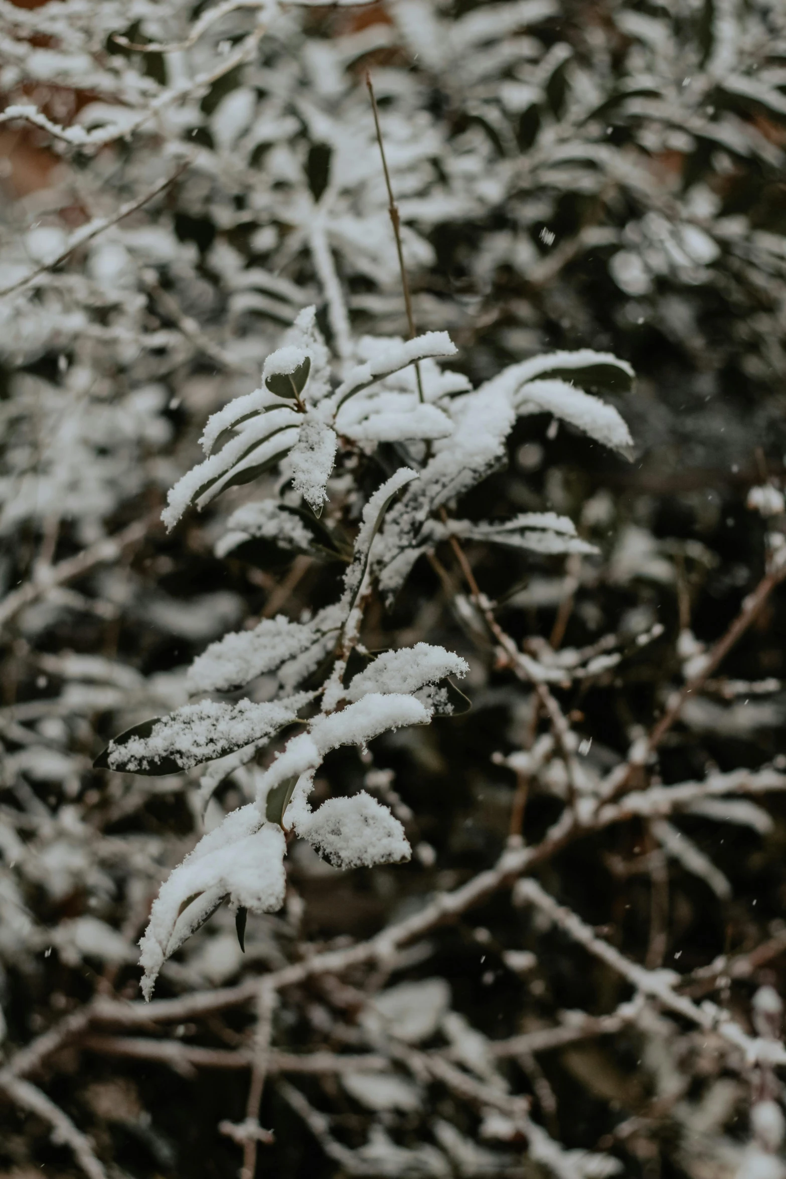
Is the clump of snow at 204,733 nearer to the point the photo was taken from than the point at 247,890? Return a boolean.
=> false
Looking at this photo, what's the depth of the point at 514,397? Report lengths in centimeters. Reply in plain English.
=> The camera sees the point at 514,397 at a depth of 40.1 cm.
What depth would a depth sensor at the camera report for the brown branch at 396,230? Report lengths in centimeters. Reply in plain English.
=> The depth at the brown branch at 396,230 is 36.2 cm.
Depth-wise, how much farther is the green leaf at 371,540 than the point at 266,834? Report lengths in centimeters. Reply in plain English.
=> The depth of the green leaf at 371,540 minus the depth of the point at 266,834 comes out to 4.5 cm.
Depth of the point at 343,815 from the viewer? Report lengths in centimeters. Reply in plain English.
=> Seen from the camera, the point at 343,815 lies at a depth of 28.6 cm.
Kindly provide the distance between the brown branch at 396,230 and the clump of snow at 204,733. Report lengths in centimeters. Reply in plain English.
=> Straight-line distance, the brown branch at 396,230 to the clump of snow at 204,733: 18.2 cm.
